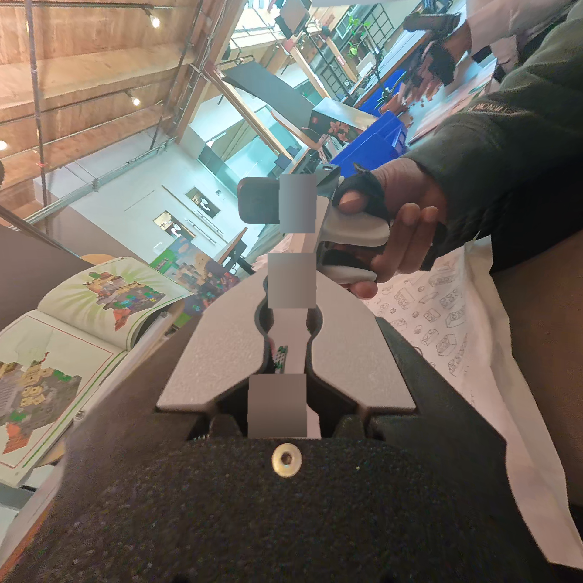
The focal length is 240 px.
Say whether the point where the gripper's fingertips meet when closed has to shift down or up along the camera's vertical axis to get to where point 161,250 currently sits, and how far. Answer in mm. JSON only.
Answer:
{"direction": "up", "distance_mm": 824}

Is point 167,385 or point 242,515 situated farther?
point 167,385

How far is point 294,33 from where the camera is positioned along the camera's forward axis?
234.2 cm

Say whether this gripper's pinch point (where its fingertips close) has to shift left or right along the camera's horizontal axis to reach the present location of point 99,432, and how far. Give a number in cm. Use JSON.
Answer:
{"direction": "left", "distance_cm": 4.3}

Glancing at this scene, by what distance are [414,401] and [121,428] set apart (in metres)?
0.073

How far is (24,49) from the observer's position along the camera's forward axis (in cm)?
252.5

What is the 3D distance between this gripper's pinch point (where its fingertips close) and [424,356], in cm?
14.3

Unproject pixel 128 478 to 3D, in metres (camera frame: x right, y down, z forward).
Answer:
(-0.031, 0.035, 0.046)

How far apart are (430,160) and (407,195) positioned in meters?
0.036

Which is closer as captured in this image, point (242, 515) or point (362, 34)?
point (242, 515)

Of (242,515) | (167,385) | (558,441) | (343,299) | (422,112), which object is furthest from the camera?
(422,112)

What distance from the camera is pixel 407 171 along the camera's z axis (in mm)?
195

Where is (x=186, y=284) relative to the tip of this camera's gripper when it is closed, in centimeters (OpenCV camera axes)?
(-27.2, -1.0, 49.2)

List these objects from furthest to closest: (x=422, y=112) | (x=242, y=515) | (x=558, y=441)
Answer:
(x=422, y=112)
(x=558, y=441)
(x=242, y=515)

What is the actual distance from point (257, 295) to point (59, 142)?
219.35 inches

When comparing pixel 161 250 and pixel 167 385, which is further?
pixel 161 250

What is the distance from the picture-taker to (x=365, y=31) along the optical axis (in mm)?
4508

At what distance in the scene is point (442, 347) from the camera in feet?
0.643

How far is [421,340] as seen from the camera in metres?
0.218

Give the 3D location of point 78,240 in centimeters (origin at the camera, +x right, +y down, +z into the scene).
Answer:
(-389.5, -92.4, 447.2)

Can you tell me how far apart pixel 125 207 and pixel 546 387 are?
5.875 m

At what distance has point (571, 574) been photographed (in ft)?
0.314

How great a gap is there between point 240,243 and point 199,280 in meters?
1.735

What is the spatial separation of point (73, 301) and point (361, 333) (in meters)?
0.528

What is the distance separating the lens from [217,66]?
4811 mm

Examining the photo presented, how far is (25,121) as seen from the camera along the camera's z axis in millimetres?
3030

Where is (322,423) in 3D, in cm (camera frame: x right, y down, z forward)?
(3.1, 12.8, 23.8)
